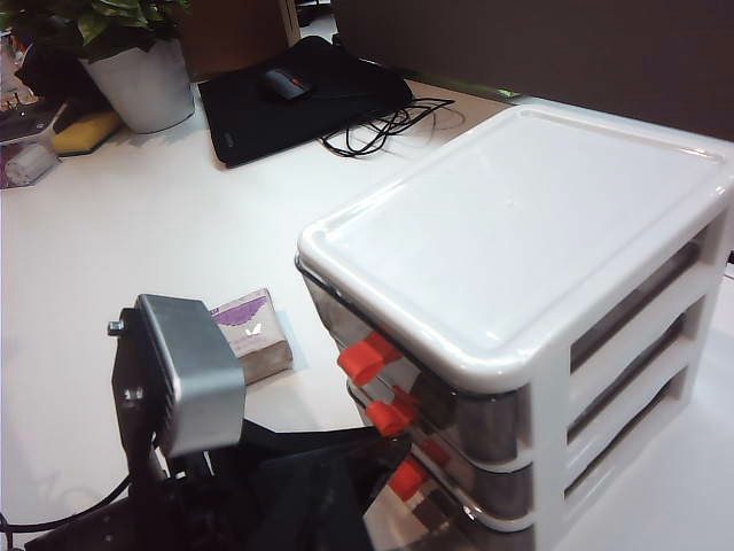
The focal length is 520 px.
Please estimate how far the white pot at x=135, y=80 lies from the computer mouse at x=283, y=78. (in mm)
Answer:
226
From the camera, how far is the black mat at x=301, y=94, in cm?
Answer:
76.6
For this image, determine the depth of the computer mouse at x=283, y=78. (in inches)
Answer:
31.5
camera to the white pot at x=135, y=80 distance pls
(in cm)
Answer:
80.1
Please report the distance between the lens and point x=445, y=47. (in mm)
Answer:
704
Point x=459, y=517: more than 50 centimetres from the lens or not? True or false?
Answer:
False.
